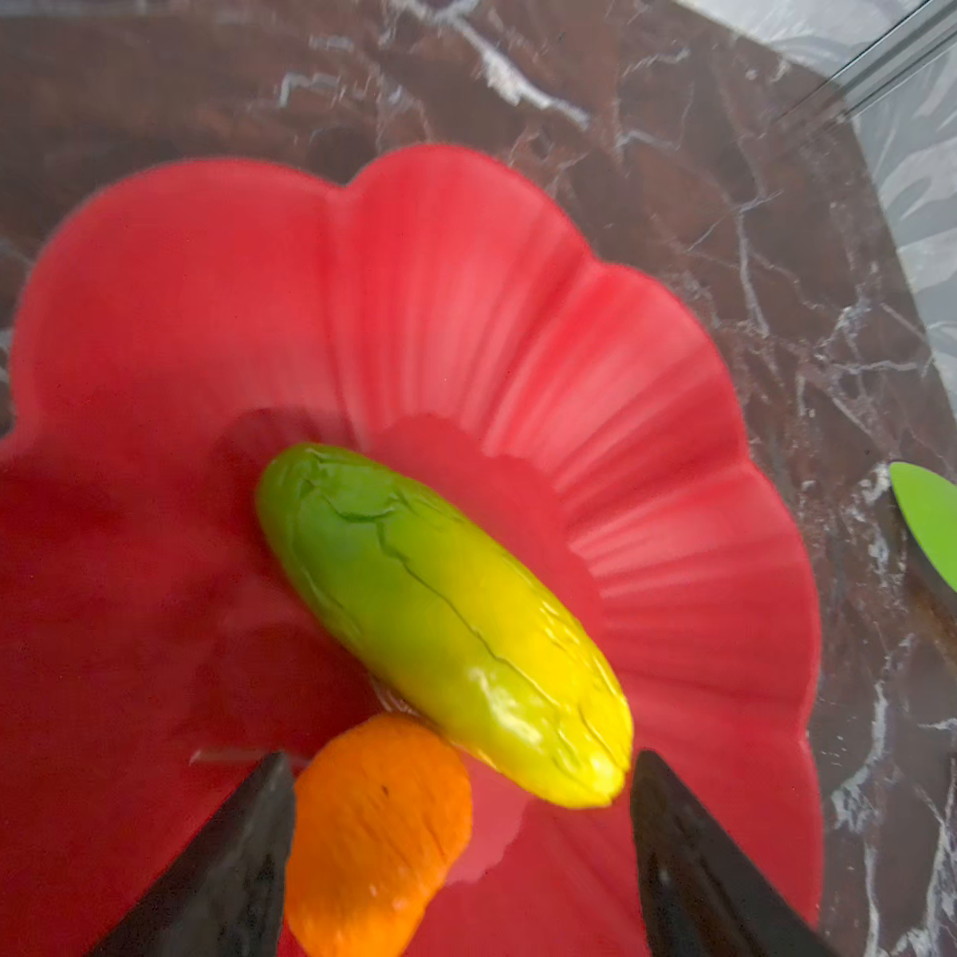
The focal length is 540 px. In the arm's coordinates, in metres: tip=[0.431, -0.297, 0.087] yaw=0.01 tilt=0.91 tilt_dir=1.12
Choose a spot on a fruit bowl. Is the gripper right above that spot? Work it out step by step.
Fruit bowl: pixel (62, 652)
Going straight down, the gripper lands at: (392, 764)
Gap right in the picture ≈ -0.064 m
Gap up in the picture ≈ 0.022 m
Picture right, in the arm's axes = (cos(yaw), sin(yaw)) = (cos(0.01), sin(0.01)) = (1.000, 0.010)
Picture up, in the arm's axes = (-sin(yaw), cos(yaw)) = (-0.010, 1.000)
Move = gap right × picture right + gap up × picture up = -0.064 × (1.000, 0.010) + 0.022 × (-0.010, 1.000) = (-0.064, 0.021) m
New position = tip + move = (0.431, -0.297) + (-0.064, 0.021) = (0.367, -0.276) m
Length of the move = √((-0.064)² + 0.021²) = 0.067 m
Lined up (within 0.02 m)? 0.067 ≥ 0.02, so no
